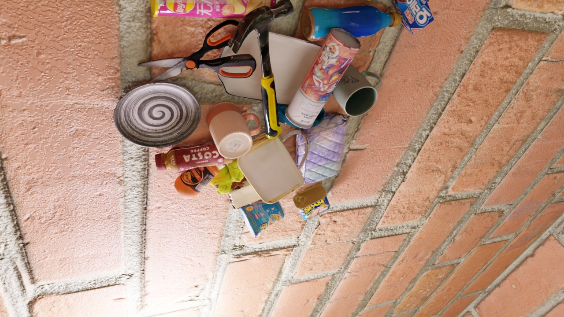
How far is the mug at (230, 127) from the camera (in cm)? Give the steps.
Endpoints: (232, 103), (232, 159)
Physical size ~ 12.6 cm
Size in the image = 159 - 103 = 56 px
Focal length ~ 400 px
Distance from the camera = focal length * physical size / size in the image = 400 * 12.6 / 56 = 90.0 cm
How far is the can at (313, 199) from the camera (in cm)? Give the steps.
Endpoints: (296, 207), (325, 192)
Physical size ~ 10.3 cm
Size in the image = sqrt((325 - 296)**2 + (207 - 192)**2) = 33 px
Distance from the camera = focal length * physical size / size in the image = 400 * 10.3 / 33 = 124.8 cm
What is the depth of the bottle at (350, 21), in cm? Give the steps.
Endpoints: (301, 24), (400, 20)
Physical size ~ 20.7 cm
Size in the image = sqrt((400 - 301)**2 + (24 - 20)**2) = 99 px
Distance from the camera = focal length * physical size / size in the image = 400 * 20.7 / 99 = 83.6 cm
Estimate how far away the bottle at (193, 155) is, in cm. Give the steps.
Endpoints: (155, 155), (232, 159)
Physical size ~ 18.2 cm
Size in the image = sqrt((232 - 155)**2 + (159 - 155)**2) = 77 px
Distance from the camera = focal length * physical size / size in the image = 400 * 18.2 / 77 = 94.5 cm
